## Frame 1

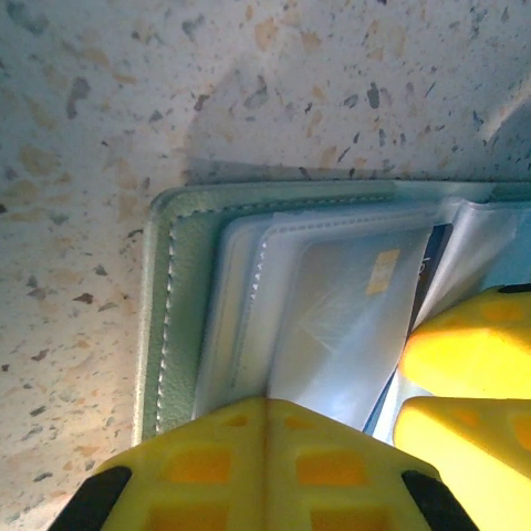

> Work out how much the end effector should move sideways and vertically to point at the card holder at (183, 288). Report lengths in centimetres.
Left: 1.4 centimeters / up: 3.6 centimeters
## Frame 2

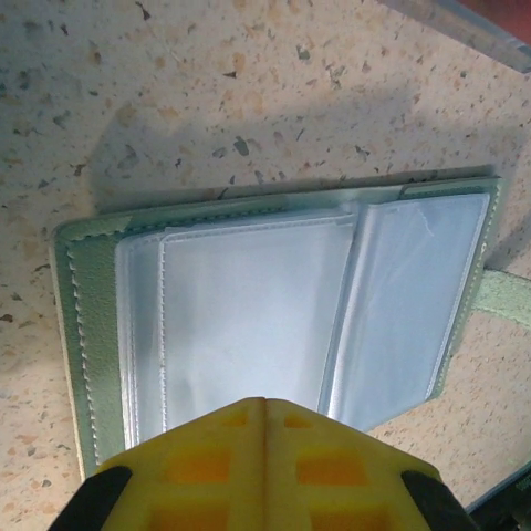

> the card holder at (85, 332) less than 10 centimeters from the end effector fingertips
Yes
